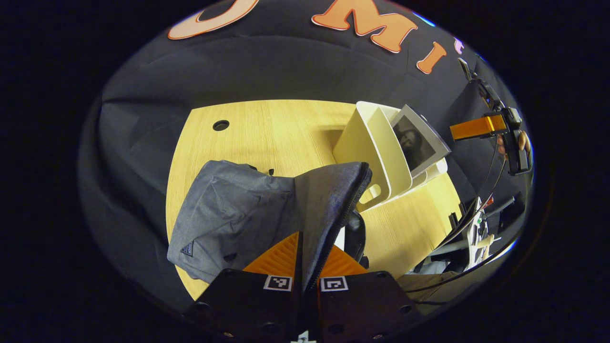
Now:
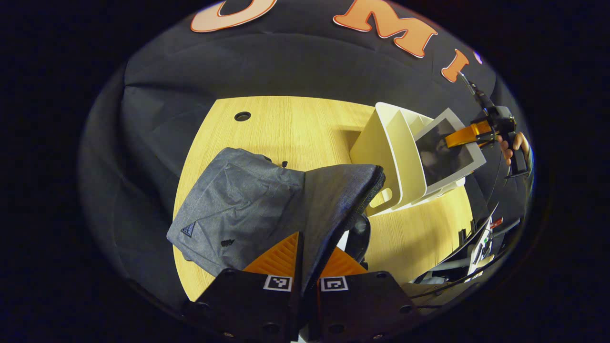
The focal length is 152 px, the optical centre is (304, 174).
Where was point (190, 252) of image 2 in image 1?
[196, 271]
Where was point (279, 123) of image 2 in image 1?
[259, 128]
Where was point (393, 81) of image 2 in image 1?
[369, 77]
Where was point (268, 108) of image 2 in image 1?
[246, 115]
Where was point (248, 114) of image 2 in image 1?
[226, 122]
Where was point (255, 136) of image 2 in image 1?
[236, 145]
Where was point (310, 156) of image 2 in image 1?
[294, 160]
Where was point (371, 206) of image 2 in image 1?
[362, 202]
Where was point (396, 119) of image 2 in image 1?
[376, 116]
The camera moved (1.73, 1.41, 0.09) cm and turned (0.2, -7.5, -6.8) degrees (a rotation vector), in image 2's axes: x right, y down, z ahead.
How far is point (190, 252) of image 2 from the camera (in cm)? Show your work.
Same point in image 1: (196, 271)
Lens distortion: too large to triangulate
Depth by eye ≈ 20.4 cm
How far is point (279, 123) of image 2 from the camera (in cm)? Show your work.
Same point in image 1: (259, 128)
Lens distortion: too large to triangulate
Depth by eye ≈ 47.2 cm
